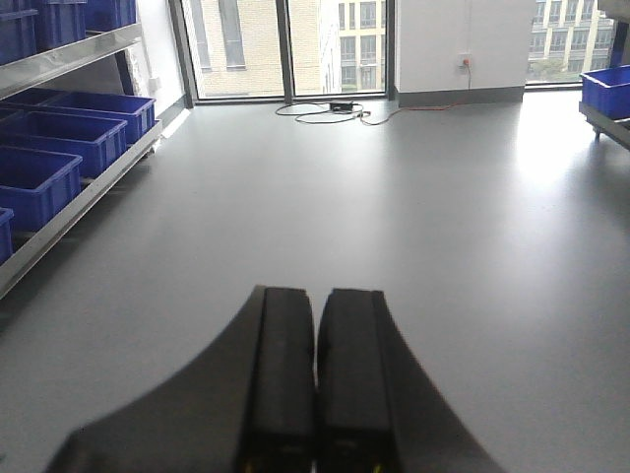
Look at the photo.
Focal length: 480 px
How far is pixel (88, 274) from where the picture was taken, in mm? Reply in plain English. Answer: The z-distance from the camera to pixel (88, 274) is 1783 mm.
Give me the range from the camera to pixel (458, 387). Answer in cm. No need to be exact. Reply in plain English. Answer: The camera sees pixel (458, 387) at a depth of 121 cm.
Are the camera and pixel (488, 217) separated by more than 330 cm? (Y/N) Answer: N
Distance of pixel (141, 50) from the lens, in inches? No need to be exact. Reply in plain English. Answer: From where the picture was taken, pixel (141, 50) is about 119 in away.
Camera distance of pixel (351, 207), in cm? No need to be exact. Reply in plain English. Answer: The depth of pixel (351, 207) is 211 cm.
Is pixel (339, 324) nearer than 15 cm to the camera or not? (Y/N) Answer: Y
